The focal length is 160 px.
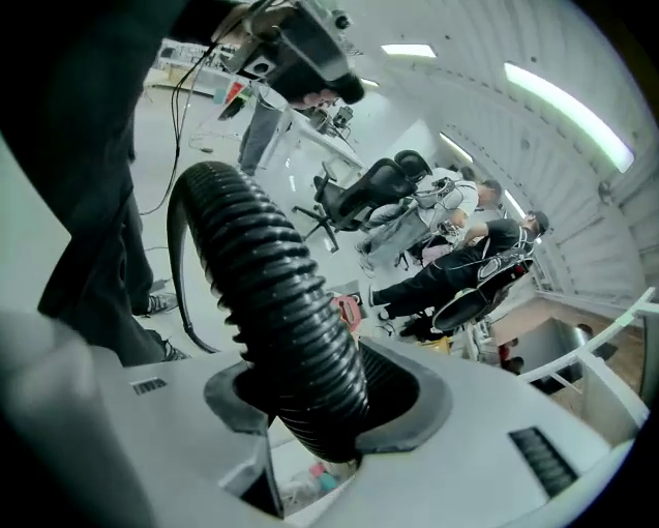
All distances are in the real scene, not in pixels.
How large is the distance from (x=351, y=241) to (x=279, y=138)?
150.7 cm

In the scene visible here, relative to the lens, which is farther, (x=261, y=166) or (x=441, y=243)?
(x=441, y=243)

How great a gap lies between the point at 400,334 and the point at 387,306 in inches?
19.42

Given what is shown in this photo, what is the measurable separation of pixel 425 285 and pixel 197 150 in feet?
8.854

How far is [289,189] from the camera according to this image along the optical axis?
1798 mm

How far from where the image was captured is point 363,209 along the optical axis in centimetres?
124.5

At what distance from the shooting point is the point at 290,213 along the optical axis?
160.0 centimetres

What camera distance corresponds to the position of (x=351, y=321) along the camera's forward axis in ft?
2.581

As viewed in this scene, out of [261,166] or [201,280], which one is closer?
[201,280]

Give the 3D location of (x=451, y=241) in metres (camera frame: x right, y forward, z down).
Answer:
(1.859, 2.041, -0.333)

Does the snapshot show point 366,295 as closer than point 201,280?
No

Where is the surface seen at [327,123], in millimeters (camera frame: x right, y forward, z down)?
(-12, 1097, -1225)

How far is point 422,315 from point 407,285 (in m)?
1.145

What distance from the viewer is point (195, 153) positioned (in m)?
1.124

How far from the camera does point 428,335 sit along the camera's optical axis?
78.65 inches

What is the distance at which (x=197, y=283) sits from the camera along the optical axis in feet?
2.541

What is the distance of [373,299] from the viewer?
1.723m

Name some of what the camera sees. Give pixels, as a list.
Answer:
- hose [273,289]
